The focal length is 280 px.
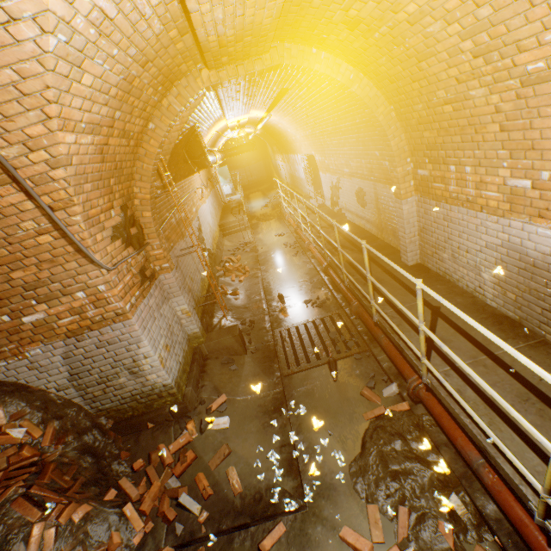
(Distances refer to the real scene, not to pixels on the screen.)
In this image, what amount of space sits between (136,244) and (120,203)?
674 millimetres

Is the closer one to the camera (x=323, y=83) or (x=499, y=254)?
(x=499, y=254)

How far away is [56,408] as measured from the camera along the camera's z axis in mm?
3672

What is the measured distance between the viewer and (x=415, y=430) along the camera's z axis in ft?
11.4

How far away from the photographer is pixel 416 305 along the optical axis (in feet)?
13.7

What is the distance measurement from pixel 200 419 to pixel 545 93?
5188 mm

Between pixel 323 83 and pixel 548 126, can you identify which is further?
pixel 323 83

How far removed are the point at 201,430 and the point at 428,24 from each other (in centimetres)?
530

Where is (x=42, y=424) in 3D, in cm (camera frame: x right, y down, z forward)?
(-303, 194, 359)

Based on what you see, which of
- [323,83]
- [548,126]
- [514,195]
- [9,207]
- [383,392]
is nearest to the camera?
[548,126]

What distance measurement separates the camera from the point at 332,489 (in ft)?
10.7

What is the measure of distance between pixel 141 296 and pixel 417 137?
4.55 metres

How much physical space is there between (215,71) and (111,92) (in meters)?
1.71

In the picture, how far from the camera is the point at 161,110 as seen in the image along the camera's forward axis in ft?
12.3

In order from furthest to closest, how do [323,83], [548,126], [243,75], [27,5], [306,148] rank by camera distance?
1. [306,148]
2. [323,83]
3. [243,75]
4. [548,126]
5. [27,5]

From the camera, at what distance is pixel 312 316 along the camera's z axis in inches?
250

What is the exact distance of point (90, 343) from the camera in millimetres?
3566

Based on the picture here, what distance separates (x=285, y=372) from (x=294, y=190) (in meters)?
13.9

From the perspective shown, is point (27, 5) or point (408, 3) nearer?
point (27, 5)

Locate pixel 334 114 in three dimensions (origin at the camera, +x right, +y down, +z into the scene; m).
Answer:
(1.29, -3.50, 6.01)

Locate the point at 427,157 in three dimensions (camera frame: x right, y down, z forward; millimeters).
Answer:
(2188, -1704, 3967)

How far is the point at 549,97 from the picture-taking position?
2162 millimetres

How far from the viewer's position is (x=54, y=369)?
3.67 meters
